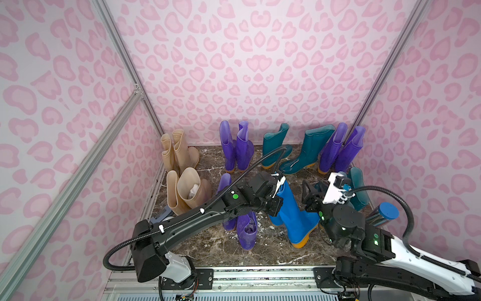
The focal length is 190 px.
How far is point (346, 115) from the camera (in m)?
1.11
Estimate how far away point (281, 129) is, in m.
0.94
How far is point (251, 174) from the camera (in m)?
1.10
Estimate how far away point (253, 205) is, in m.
0.56
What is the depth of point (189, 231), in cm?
44.0
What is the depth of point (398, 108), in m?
0.85
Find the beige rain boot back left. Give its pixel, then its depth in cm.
(165, 139), 90.1 cm
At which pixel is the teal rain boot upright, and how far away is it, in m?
(316, 138), 0.912 m
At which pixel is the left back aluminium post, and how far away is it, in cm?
(154, 131), 113.4 cm
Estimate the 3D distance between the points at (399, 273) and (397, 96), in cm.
73.3
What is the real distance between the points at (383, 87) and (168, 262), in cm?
117.4
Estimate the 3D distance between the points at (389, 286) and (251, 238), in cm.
43.8
